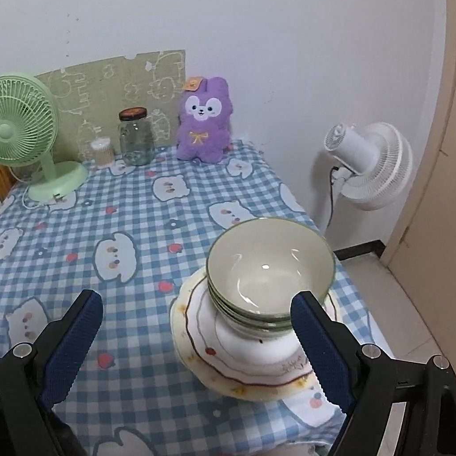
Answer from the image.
From the white plate at (x=233, y=366), how far is the green fan at (x=14, y=109)?
Answer: Roughly 550 mm
From the white floor fan at (x=374, y=155), how far is the cream bowl at (x=260, y=261)?
Answer: Roughly 622 mm
How much is the width of the purple plush?
Answer: Roughly 125 mm
